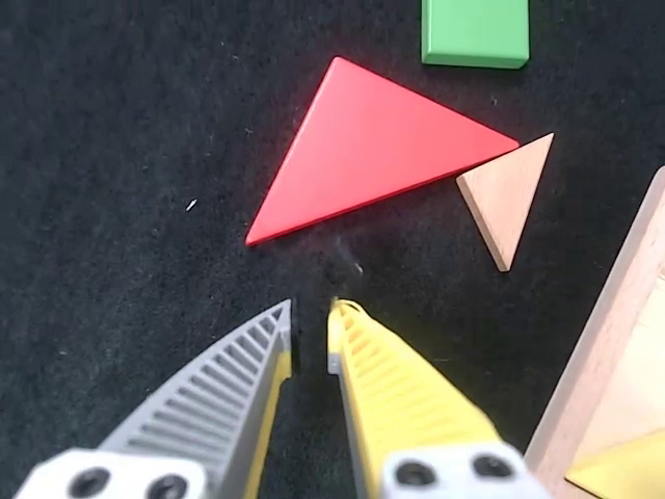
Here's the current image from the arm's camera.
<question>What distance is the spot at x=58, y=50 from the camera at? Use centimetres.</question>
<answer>15.7 centimetres</answer>
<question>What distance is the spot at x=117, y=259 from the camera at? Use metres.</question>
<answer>0.151 metres</answer>
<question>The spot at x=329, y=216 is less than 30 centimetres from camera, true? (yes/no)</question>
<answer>Yes</answer>
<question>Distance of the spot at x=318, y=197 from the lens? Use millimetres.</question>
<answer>146 millimetres</answer>
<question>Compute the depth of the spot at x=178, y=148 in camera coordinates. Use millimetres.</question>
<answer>155 millimetres</answer>
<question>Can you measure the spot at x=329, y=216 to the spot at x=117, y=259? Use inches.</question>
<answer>2.7 inches</answer>
